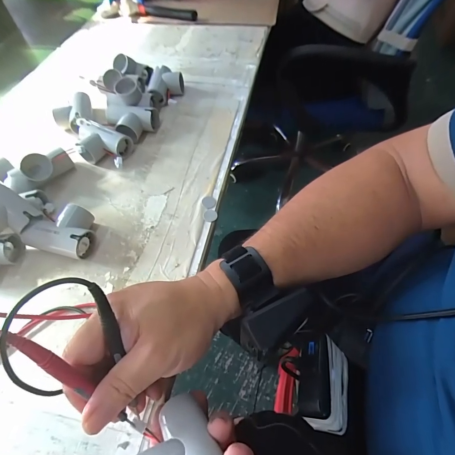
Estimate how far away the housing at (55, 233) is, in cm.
33.7
